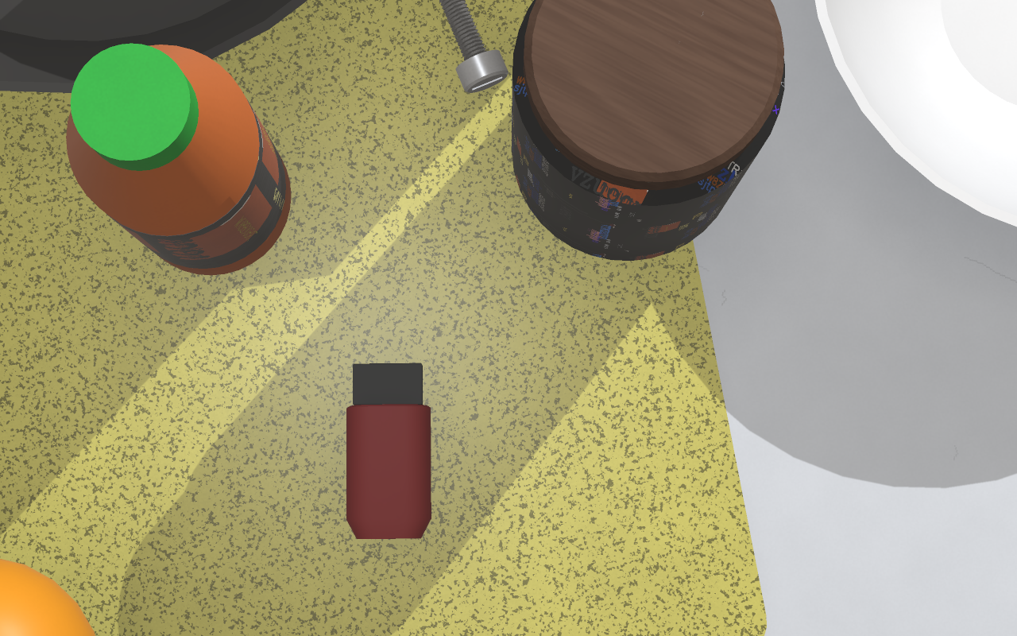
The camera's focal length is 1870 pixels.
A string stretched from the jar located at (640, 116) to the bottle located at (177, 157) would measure 12 cm.
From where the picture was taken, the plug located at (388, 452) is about 57 cm away.
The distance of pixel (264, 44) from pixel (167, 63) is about 14 cm.
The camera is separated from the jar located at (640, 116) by 48 cm.
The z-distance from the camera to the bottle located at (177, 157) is 48 cm.
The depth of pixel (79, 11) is 60 cm.
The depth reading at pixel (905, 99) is 58 cm.
